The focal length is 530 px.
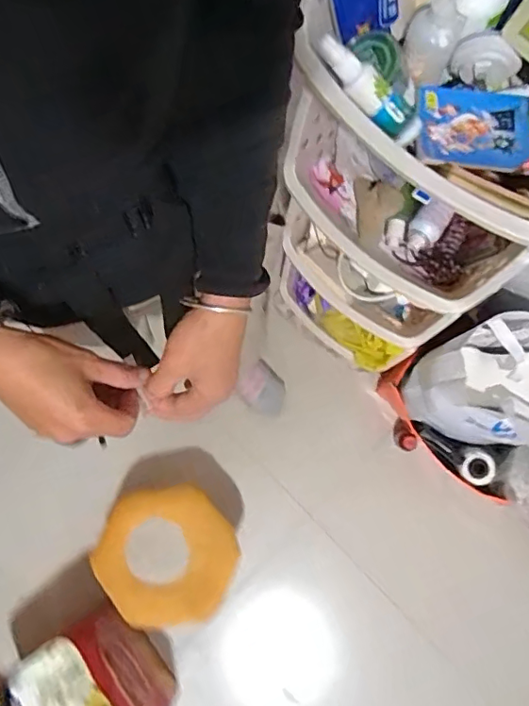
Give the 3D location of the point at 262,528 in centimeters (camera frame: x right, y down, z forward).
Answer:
(-0.4, 40.2, 122.0)

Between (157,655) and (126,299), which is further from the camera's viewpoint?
(157,655)

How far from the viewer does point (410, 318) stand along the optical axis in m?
0.957

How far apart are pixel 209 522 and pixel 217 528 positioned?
0.020 meters

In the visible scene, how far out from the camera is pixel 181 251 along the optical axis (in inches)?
16.38

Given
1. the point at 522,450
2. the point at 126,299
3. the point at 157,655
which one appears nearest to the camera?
the point at 126,299

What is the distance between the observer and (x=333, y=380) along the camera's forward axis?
4.195 feet

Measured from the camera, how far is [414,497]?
1.157 m

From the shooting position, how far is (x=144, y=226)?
0.385m

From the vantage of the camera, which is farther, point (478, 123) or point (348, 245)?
point (348, 245)

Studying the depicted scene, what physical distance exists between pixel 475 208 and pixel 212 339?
0.245 m

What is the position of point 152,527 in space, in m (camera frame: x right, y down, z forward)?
(-0.224, 0.348, 1.065)

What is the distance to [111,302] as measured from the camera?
0.434 meters

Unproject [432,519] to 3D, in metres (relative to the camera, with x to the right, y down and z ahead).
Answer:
(0.367, 0.363, 1.155)

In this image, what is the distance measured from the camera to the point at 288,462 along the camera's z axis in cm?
124.9

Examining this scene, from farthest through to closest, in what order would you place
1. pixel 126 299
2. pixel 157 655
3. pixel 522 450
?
pixel 157 655
pixel 522 450
pixel 126 299

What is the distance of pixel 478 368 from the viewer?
96.2 cm

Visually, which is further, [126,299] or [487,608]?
[487,608]

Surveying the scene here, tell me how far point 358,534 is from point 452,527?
204mm

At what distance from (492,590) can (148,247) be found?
1.127 meters

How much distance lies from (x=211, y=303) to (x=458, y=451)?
0.834 metres

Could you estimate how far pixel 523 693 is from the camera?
111.8 centimetres

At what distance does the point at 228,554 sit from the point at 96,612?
0.449 meters
